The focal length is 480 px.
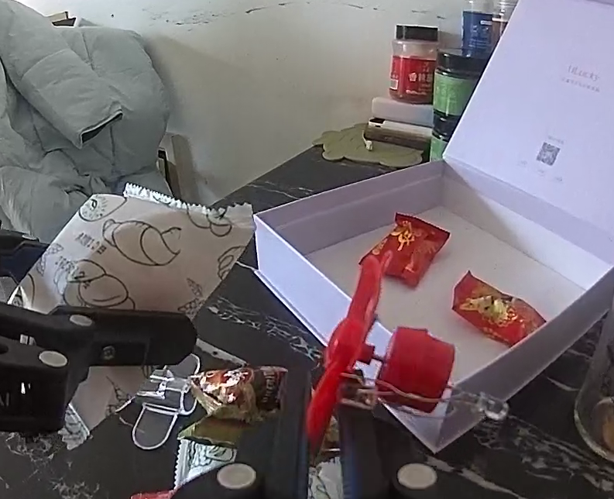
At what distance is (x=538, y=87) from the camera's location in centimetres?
40.6

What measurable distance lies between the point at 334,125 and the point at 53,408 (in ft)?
2.452

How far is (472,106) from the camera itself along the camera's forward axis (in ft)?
1.514

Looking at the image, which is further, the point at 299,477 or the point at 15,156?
the point at 15,156

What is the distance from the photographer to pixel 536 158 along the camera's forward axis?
398 millimetres

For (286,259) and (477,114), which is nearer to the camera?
(286,259)

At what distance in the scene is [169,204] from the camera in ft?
0.534

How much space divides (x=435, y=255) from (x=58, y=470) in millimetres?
343

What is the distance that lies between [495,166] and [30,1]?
144.3 centimetres

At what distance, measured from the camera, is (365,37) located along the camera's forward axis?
26.88 inches

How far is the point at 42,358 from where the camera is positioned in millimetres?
96

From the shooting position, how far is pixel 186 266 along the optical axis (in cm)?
15.9

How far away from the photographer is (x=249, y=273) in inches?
16.46

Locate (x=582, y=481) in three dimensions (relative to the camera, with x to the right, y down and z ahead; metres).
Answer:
(0.163, 0.137, 0.223)

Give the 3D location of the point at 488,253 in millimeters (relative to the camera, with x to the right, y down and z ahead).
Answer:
(171, 4, 425)

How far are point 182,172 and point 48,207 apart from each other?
0.400m

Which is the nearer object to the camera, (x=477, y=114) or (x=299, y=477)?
(x=299, y=477)

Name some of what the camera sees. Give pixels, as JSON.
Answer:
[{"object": "small red fan", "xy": [394, 354]}]
